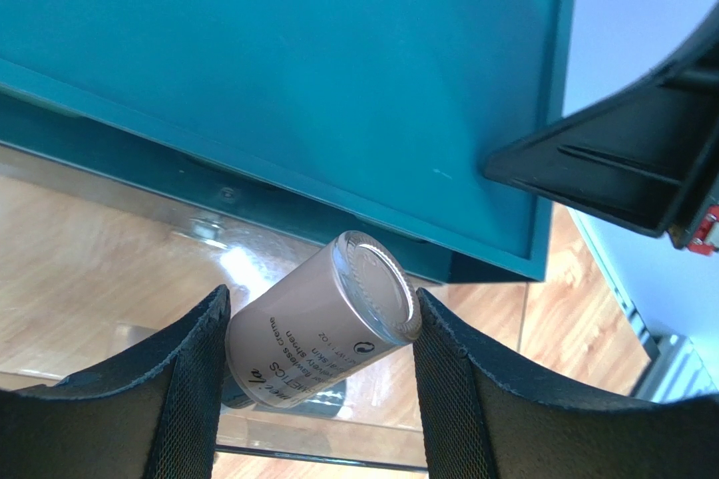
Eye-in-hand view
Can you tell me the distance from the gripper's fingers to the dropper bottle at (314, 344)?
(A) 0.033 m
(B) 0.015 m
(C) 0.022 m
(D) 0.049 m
A
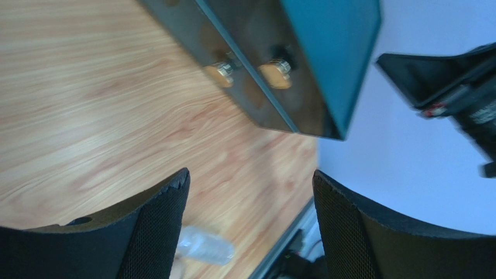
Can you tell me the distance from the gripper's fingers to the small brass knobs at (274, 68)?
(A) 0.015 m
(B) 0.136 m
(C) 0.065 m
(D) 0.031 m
B
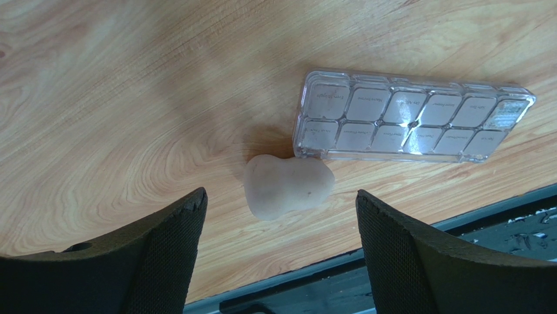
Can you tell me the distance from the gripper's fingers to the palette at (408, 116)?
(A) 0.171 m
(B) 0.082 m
B
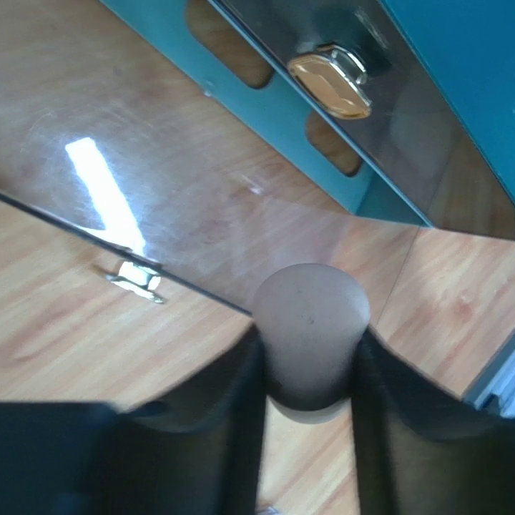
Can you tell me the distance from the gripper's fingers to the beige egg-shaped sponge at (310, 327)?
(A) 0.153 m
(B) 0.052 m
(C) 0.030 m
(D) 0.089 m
C
